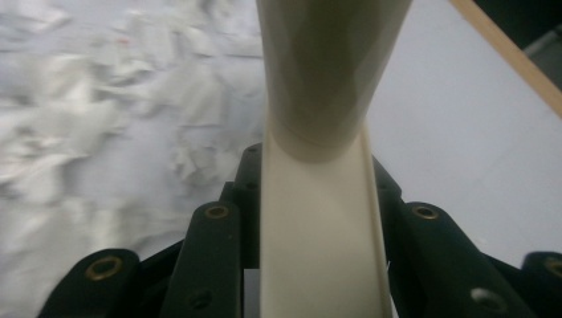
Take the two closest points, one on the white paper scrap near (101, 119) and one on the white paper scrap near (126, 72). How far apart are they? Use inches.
Approximately 0.4 inches
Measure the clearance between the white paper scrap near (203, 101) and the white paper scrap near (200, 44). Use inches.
Approximately 0.4 inches
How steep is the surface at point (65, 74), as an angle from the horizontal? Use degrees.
Approximately 18 degrees
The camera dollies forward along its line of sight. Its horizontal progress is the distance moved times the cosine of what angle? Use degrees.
Approximately 59 degrees
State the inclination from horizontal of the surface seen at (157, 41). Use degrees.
Approximately 4 degrees
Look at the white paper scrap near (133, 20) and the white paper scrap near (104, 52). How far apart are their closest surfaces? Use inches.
Approximately 0.4 inches
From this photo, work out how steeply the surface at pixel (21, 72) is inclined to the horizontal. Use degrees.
Approximately 12 degrees
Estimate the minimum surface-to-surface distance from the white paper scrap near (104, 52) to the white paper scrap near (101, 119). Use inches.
Approximately 0.8 inches
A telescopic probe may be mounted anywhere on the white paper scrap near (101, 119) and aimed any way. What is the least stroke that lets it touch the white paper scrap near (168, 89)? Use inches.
Approximately 0.6 inches
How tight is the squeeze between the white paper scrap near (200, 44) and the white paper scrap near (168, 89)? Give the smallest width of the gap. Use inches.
Approximately 0.3 inches
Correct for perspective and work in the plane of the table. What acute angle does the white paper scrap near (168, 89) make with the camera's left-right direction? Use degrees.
Approximately 78 degrees
